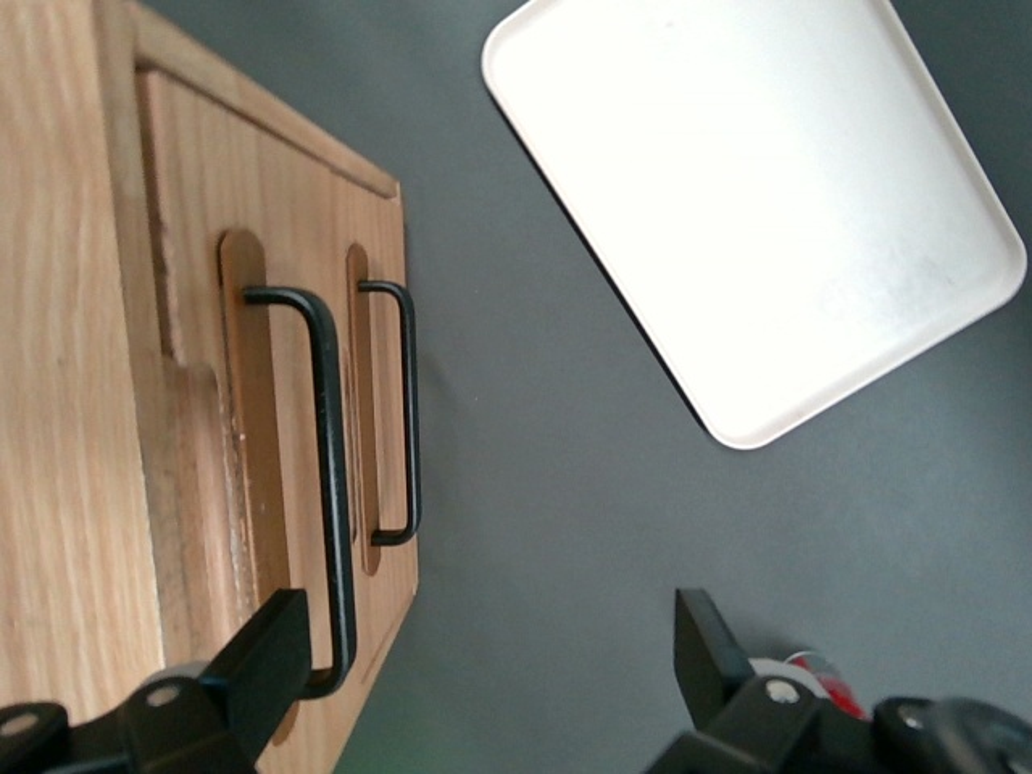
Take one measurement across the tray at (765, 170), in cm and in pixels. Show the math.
True span ≈ 27.5 cm
Edges: (596, 253), (921, 61)
Span in the image = √((921 - 596)² + (253 - 61)²) = 377 px
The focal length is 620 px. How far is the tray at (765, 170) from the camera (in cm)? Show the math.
Distance from the camera = focal length × true span / span in the image = 620 × 27.5 / 377 = 45.2 cm
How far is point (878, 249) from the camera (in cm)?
47.9
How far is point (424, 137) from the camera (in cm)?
48.8
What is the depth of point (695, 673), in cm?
11.7
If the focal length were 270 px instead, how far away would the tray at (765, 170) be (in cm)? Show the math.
Distance from the camera = focal length × true span / span in the image = 270 × 27.5 / 377 = 19.7 cm
